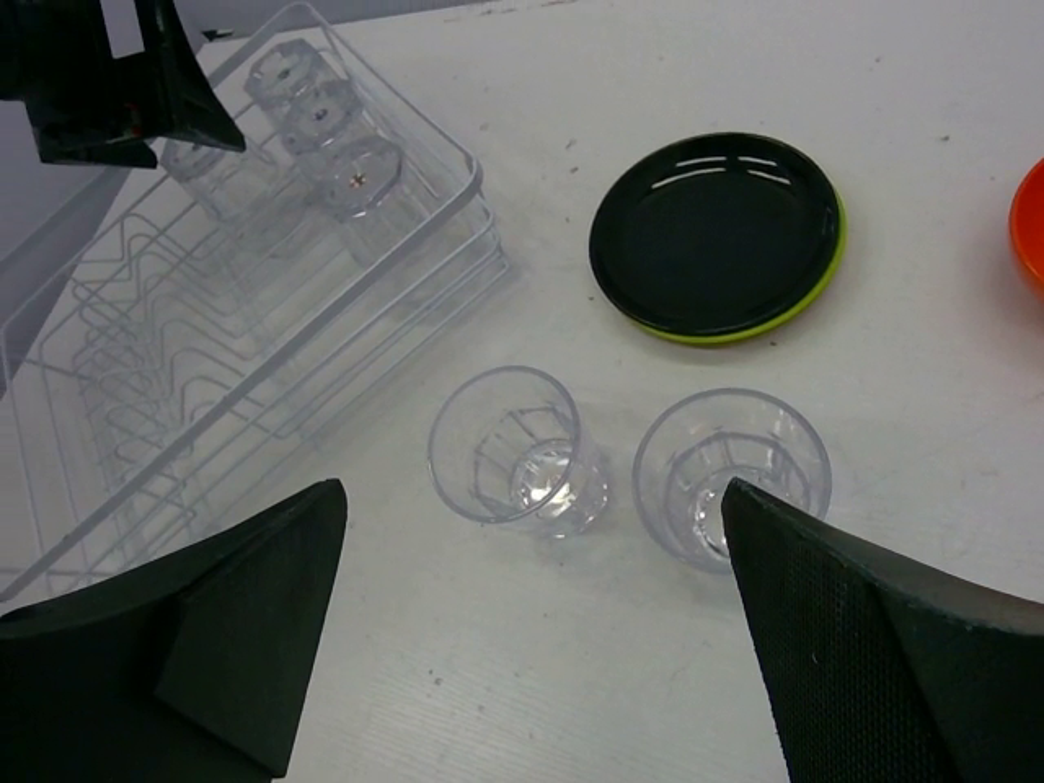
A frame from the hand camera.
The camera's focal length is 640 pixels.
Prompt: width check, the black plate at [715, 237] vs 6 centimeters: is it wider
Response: Yes.

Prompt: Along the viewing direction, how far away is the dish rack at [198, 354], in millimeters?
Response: About 570 millimeters.

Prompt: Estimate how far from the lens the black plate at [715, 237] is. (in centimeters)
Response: About 40.1 centimeters.

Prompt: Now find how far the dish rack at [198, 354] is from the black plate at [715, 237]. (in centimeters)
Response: About 45.2 centimeters.

